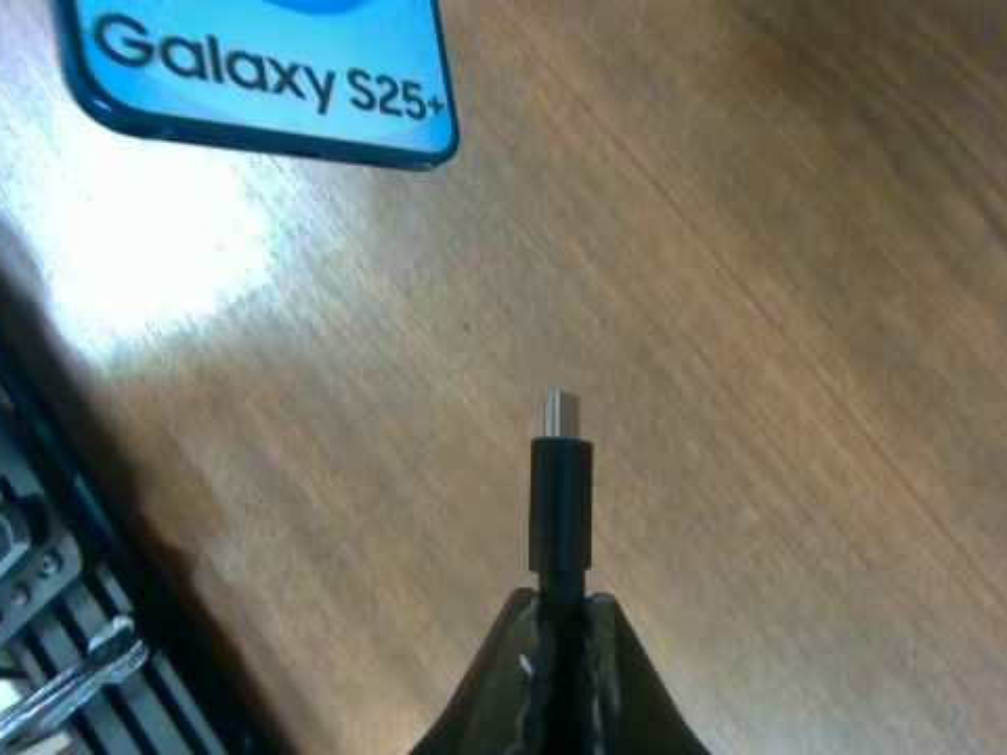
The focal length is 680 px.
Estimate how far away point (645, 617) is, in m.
0.241
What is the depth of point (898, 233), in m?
0.225
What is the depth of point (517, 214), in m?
0.255
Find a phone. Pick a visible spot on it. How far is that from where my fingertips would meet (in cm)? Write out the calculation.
Where the fingertips would meet: at (573, 626), depth ≈ 9.5 cm
Phone: at (294, 76), depth ≈ 13.2 cm
Forward = object depth - fingertip depth = 13.2 - 9.5 = 3.7 cm
Right of the fingertips ≈ -5.5 cm
Down from the fingertips ≈ -9.3 cm
Straight-line distance = √(forward² + right² + down²) = √(3.7² + (-5.5)² + (-9.3)²) = 11.4 cm
